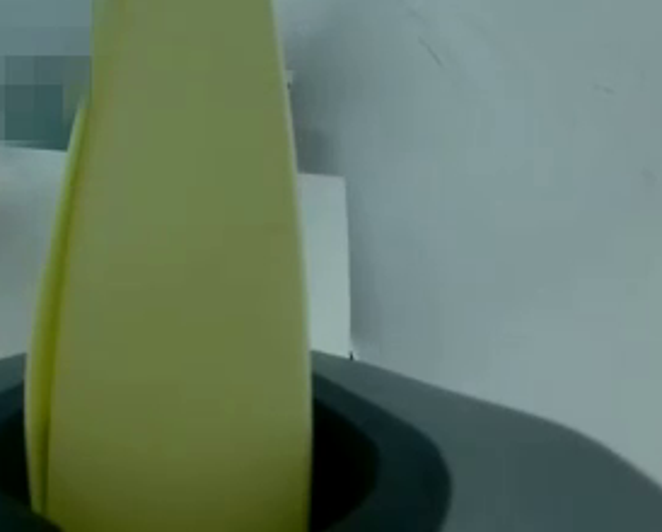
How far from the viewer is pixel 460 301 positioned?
2.008ft

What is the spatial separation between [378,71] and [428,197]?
0.194m

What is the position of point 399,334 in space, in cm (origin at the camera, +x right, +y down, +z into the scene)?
(12.7, 12.7, 73.6)

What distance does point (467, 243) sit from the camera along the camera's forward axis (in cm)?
54.5

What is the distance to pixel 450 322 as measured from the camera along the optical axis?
0.647 metres

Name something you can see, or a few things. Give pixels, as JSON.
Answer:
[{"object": "folder", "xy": [172, 305]}]

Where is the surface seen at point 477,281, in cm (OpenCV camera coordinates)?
(21.0, 2.8, 56.7)

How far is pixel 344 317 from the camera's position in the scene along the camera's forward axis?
438 millimetres

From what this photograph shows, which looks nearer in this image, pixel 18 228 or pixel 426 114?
pixel 18 228

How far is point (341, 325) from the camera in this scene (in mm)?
439

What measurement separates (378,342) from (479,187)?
390mm

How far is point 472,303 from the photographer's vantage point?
1.948ft

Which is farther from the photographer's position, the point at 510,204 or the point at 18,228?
the point at 510,204

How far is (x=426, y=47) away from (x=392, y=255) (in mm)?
355

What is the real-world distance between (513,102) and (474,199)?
142 millimetres

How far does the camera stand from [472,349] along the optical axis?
0.638 metres

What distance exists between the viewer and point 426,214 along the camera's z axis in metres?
0.576
